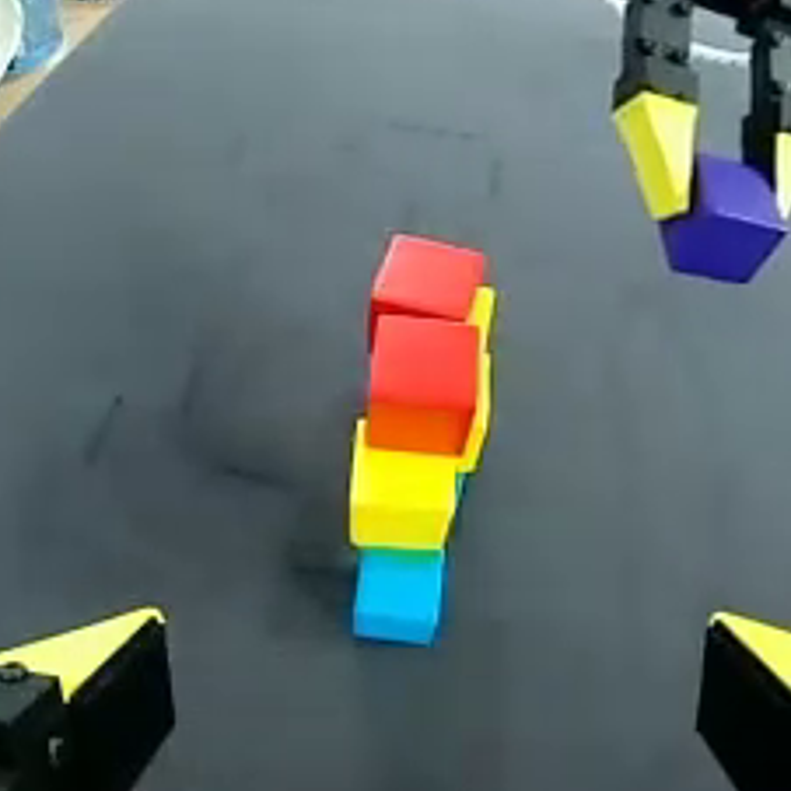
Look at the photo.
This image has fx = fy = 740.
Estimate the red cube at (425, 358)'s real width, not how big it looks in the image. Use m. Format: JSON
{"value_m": 0.030}
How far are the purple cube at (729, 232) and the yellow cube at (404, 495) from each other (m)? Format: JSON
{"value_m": 0.131}
